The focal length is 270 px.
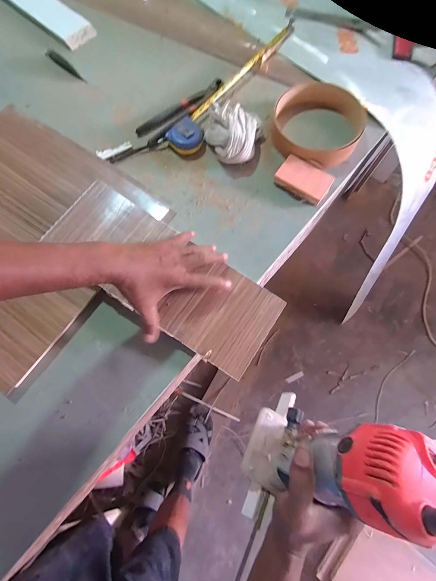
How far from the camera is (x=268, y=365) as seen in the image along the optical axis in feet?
4.055

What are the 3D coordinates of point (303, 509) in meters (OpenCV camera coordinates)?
(0.082, 0.211, 0.263)

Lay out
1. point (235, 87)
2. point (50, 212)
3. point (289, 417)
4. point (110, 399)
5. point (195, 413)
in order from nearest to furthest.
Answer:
point (289, 417), point (110, 399), point (50, 212), point (235, 87), point (195, 413)

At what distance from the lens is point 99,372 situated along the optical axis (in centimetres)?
44.4

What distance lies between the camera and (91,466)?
40.8 centimetres

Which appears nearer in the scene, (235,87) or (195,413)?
(235,87)

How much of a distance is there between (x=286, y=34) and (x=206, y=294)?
0.690 m

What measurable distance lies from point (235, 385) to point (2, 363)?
925 millimetres

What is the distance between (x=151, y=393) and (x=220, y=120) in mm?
520

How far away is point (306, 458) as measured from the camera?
0.888 feet

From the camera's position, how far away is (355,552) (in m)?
1.046

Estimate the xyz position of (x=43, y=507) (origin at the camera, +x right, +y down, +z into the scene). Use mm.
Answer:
(-254, 316, 396)

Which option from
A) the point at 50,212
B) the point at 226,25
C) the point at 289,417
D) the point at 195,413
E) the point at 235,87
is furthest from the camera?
the point at 195,413

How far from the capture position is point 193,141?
0.555m

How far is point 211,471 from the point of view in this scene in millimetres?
1127

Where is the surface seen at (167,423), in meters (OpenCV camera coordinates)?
(-0.212, 0.563, 1.148)

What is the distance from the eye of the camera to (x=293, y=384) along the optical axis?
1.218 metres

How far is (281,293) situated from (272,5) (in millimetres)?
1018

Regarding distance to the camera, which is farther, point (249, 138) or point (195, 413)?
point (195, 413)

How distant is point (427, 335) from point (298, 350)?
60.7 centimetres

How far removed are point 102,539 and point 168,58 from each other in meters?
1.127

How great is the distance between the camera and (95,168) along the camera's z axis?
544mm

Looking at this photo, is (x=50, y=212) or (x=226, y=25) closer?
(x=50, y=212)
